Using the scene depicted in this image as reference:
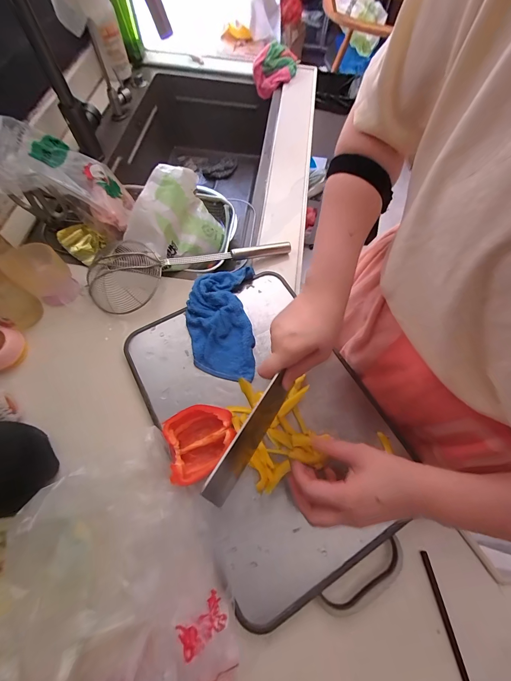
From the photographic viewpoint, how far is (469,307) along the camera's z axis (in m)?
0.221

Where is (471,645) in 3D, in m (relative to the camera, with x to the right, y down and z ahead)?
(0.304, 0.430, 0.397)

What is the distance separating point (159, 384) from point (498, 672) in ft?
1.946

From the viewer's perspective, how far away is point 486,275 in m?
0.200

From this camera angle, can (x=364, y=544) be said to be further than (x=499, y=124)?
Yes

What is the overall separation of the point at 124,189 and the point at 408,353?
654mm

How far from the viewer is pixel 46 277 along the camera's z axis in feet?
1.477

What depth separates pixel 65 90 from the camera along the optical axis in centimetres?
54.7

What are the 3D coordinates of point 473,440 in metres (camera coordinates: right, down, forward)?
(0.251, 0.116, 0.325)

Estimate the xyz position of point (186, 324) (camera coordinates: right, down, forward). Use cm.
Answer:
(-11.1, -2.5, 45.5)

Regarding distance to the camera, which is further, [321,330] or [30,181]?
[30,181]

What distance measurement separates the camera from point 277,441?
0.391 m

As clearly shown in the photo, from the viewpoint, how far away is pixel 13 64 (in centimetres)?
55.9

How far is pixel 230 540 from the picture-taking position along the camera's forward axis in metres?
0.341

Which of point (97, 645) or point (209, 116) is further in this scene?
point (209, 116)

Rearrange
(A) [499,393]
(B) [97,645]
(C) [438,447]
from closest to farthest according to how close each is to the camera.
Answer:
(A) [499,393], (B) [97,645], (C) [438,447]

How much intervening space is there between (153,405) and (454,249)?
39.0 cm

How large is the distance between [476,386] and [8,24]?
1045 mm

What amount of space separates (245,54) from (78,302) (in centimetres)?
249.8

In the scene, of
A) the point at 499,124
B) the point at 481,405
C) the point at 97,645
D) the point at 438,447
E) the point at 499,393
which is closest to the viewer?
the point at 499,124

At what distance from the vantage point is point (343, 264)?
315mm

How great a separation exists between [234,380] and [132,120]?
0.772 metres

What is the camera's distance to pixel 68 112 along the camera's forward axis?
57.3cm
